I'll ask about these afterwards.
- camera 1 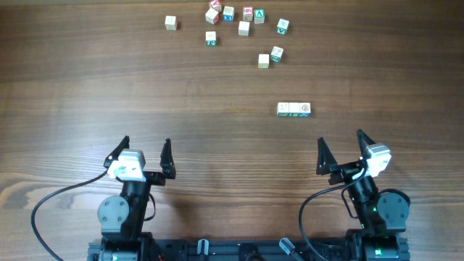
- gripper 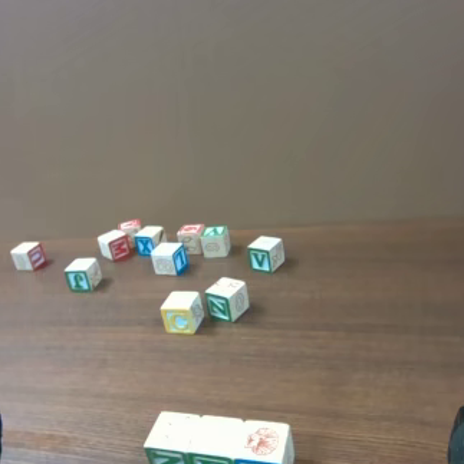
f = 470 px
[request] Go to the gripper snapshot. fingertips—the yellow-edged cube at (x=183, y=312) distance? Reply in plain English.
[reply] Distance from the claw tips to the yellow-edged cube at (x=183, y=312) is estimated at 345 mm.
